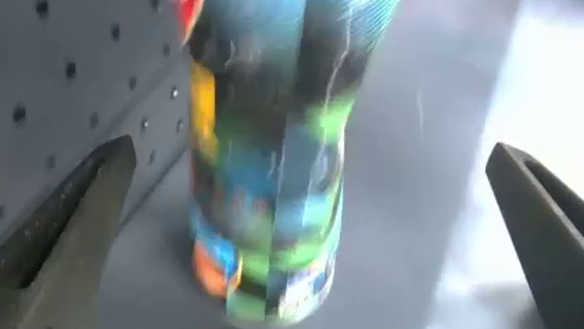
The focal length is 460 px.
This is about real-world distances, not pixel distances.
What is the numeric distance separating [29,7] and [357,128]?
0.605 feet

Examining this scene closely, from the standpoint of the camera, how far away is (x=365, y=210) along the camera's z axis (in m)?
0.234

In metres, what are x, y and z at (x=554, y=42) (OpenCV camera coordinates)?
(0.200, -0.093, 0.353)

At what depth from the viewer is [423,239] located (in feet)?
0.732

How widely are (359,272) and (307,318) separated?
3.4 cm

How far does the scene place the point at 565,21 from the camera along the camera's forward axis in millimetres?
375

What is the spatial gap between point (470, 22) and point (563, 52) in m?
0.070

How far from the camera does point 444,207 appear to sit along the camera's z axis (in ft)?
0.779

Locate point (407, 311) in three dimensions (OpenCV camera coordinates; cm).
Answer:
(5.0, 6.5, 19.7)

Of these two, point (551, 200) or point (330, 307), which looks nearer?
point (551, 200)

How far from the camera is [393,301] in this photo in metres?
0.200

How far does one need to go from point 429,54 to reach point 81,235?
0.293 m

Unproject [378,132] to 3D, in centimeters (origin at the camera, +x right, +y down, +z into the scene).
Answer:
(5.1, -1.9, 27.2)

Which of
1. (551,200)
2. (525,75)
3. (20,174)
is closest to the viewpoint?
(551,200)

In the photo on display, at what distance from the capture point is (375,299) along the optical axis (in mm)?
200

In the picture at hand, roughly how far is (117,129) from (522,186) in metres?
0.159

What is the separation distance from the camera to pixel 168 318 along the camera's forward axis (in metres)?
0.187

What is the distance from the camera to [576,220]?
0.096m

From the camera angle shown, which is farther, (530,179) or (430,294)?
(430,294)

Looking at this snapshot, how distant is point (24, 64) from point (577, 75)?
0.342 metres

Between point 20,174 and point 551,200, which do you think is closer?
point 551,200

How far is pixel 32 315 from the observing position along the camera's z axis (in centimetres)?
7.0

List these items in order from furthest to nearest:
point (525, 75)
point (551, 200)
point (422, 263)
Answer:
point (525, 75), point (422, 263), point (551, 200)
